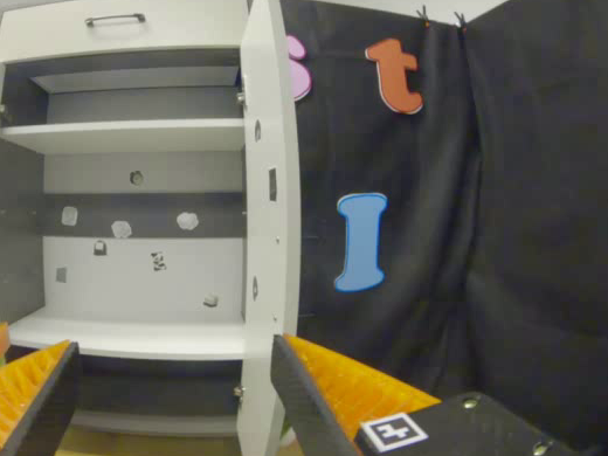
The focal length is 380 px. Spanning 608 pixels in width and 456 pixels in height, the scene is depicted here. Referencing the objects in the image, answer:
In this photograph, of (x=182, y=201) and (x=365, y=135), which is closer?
(x=182, y=201)

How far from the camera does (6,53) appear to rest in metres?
0.46

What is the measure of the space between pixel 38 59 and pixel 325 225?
33.90 inches

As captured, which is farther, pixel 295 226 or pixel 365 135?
pixel 365 135

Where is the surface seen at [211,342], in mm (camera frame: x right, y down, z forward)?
(-173, 267, 719)

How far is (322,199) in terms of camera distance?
3.477 feet

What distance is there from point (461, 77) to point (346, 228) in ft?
2.42

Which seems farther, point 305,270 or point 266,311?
point 305,270

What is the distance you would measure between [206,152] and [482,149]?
3.016ft

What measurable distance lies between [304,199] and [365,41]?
0.62 metres

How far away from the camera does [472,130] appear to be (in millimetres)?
1170

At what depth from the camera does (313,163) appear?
40.98 inches

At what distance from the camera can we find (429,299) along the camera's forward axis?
1204mm

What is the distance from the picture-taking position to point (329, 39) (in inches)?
40.78

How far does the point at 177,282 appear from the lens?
2.899 ft

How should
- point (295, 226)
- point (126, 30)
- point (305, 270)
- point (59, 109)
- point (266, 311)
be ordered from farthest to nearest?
point (305, 270), point (59, 109), point (126, 30), point (266, 311), point (295, 226)

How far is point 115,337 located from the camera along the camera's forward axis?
2.179 feet

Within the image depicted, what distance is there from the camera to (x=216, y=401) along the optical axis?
2.645ft

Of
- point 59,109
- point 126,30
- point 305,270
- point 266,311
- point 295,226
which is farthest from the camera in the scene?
point 305,270

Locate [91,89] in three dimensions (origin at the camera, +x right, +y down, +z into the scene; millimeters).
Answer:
(-496, -385, 740)

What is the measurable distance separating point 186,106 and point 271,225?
568mm

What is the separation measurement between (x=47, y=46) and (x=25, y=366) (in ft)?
2.28

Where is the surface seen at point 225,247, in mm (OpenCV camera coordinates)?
(-193, 55, 909)
